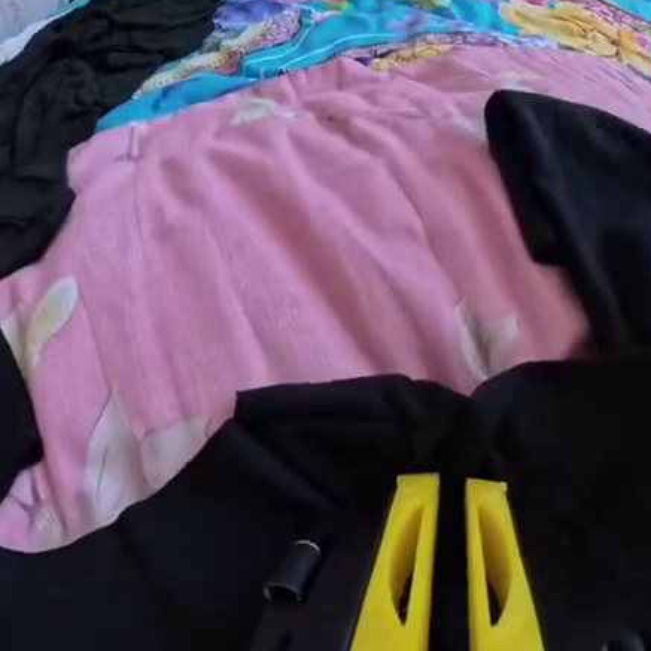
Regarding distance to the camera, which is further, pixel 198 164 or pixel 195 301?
pixel 198 164

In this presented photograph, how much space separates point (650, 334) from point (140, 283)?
0.257 meters

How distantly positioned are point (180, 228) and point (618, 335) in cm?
23.1

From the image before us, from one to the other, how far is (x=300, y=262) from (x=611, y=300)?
155mm

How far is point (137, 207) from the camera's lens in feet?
0.817

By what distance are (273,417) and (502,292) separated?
0.122m

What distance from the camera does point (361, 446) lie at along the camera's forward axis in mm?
157

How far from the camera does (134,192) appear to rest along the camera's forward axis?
259 mm

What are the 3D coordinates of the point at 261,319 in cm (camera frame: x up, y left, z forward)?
(0.3, 2.9, 19.9)

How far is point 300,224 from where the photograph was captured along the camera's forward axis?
0.224m

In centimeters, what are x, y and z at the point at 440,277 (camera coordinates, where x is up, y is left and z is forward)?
(2.4, -5.3, 20.2)

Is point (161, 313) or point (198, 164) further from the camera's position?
point (198, 164)

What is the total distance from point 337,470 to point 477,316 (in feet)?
0.315

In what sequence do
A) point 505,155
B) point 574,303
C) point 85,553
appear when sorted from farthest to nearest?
point 505,155, point 574,303, point 85,553

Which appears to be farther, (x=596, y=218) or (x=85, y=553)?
(x=596, y=218)

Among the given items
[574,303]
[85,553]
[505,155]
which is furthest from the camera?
[505,155]

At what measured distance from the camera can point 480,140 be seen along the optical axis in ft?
0.821

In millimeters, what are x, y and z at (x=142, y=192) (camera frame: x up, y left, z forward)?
(86, 114, 258)

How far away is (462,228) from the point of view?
21.6 cm

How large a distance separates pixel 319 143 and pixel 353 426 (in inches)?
7.09

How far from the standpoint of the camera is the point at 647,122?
0.291 metres

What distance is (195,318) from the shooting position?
0.667ft

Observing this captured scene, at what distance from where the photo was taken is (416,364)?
18.2 centimetres
